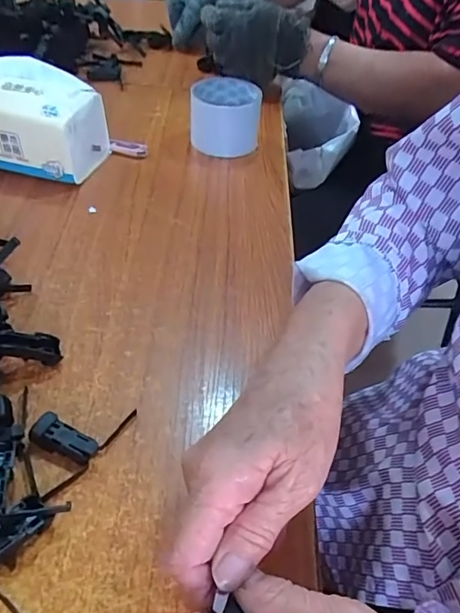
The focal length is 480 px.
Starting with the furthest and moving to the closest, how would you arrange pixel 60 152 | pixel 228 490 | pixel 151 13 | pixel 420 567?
1. pixel 151 13
2. pixel 60 152
3. pixel 420 567
4. pixel 228 490

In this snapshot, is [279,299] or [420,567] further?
[279,299]

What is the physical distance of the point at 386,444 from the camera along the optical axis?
355 millimetres

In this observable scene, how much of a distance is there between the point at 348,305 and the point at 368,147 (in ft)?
2.061

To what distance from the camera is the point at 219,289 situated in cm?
44.4

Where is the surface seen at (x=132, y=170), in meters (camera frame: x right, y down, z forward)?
(-0.113, -0.155, 0.581)

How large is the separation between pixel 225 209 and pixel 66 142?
0.170m

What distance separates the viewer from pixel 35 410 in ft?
1.104

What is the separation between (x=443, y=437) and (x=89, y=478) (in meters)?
0.227

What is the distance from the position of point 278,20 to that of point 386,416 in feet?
1.827

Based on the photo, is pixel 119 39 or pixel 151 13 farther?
pixel 151 13

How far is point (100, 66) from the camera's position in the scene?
0.755 meters

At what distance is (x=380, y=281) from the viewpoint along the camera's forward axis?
0.294 meters

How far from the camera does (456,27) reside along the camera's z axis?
62.2 cm

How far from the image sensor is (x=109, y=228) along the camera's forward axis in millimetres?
492

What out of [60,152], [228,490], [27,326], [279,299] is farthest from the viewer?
[60,152]

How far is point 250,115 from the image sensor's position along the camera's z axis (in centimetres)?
59.0

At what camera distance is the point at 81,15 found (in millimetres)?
790

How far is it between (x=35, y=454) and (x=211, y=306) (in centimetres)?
18.7

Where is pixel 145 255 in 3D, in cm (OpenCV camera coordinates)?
(-8.0, -4.6, 46.7)

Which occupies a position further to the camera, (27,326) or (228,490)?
(27,326)

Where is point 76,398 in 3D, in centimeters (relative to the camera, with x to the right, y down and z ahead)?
(-11.1, 6.8, 34.7)

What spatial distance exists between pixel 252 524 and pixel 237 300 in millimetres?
249
